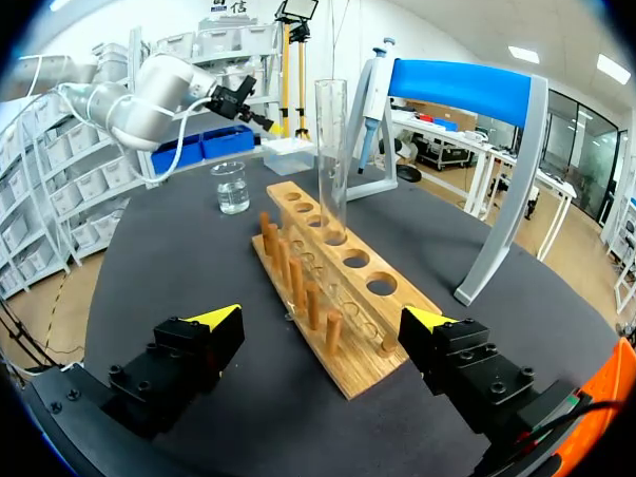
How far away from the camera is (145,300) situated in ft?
0.732

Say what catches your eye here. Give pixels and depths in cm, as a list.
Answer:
- rack [358,277]: 15.2 cm
- test tube [331,163]: 14.4 cm

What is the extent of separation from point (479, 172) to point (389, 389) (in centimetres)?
179.5

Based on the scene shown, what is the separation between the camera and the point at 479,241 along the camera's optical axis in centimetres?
30.8

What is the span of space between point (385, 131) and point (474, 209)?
5.585 ft

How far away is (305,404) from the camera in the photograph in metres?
0.146

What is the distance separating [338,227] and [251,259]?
6.37 inches

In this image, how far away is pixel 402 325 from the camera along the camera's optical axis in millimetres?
110

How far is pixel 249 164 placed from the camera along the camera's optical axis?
62.7 cm

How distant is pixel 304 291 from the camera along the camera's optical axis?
0.708ft

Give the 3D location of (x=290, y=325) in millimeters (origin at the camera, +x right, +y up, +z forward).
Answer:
(-28, -88, 213)

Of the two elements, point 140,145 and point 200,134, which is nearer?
point 140,145

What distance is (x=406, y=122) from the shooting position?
1686mm

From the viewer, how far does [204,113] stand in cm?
171.5

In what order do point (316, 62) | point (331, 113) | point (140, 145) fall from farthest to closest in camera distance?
point (316, 62) → point (140, 145) → point (331, 113)

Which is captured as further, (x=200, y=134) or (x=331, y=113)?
(x=200, y=134)

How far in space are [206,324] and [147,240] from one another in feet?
1.192

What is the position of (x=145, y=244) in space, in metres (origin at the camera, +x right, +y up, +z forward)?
(-0.317, -0.014, 0.318)
